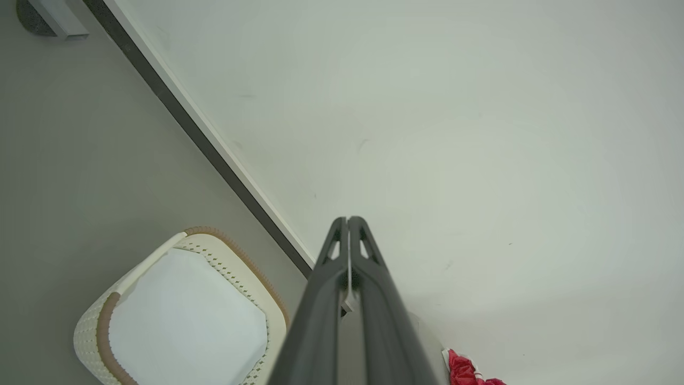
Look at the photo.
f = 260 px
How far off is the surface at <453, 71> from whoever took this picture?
48.7 centimetres
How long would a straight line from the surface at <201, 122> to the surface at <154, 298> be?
41.0 centimetres
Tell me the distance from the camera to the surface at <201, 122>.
61.4 centimetres
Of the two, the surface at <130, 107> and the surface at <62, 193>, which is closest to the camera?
the surface at <62, 193>
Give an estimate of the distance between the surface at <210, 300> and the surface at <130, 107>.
43.7 centimetres
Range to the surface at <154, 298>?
38.9 centimetres
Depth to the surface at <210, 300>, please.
46.8 centimetres
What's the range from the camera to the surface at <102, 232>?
42.1 centimetres
